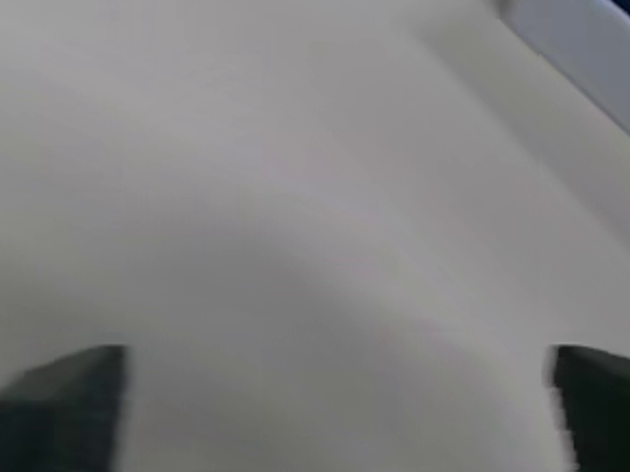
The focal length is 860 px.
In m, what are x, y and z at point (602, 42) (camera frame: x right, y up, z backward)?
(0.055, 0.037, -0.170)

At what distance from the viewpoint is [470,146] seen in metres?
0.164

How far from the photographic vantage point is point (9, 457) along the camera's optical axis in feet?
0.222

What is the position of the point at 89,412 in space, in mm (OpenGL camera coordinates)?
(-22, -18, -83)

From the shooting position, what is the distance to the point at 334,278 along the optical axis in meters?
0.142

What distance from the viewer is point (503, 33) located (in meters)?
0.181

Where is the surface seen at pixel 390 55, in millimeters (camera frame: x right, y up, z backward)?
(15, 36, -174)

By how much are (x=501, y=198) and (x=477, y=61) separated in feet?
0.109

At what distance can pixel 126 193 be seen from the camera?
14.7cm

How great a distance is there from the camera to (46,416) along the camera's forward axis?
0.073 m

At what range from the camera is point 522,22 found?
0.590ft

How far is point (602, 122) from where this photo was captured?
0.172 metres

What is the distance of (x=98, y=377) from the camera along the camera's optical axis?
86 millimetres
